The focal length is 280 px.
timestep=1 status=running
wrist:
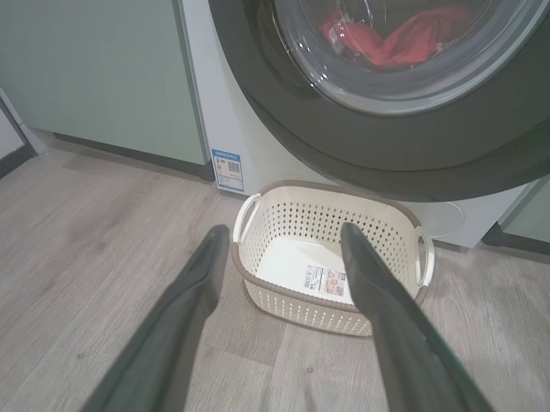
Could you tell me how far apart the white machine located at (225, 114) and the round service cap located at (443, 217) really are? 0.496 m
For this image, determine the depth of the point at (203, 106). 0.581 m
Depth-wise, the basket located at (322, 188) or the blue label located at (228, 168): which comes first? The basket
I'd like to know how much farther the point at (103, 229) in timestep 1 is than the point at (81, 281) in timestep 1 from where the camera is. 0.103 m
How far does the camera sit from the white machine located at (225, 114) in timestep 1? 0.576 m
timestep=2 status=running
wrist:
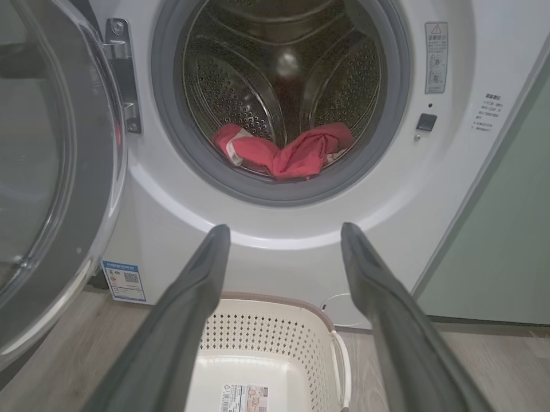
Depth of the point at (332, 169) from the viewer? 0.466 m
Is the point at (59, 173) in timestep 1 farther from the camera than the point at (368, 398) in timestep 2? Yes
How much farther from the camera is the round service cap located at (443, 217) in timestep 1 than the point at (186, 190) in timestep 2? 0.081 m
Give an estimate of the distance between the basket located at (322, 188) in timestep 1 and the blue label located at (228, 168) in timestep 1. 0.243 m
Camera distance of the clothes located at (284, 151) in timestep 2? 0.527 m
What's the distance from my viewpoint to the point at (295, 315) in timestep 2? 0.528 m
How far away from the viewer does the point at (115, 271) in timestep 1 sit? 0.610 m
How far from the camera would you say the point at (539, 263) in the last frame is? 0.506 m
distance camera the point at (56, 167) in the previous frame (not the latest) 0.874 m
